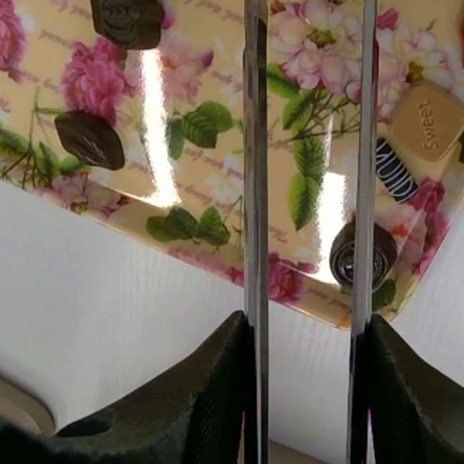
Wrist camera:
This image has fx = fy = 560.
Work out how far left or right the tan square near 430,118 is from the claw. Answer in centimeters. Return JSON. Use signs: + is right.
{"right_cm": 4.5}
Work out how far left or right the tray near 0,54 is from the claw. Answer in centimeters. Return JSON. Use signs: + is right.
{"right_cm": -13.2}
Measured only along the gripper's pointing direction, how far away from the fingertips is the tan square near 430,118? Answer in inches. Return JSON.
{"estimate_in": 3.5}
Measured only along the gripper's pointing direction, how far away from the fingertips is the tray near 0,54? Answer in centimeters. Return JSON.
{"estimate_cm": 13.3}
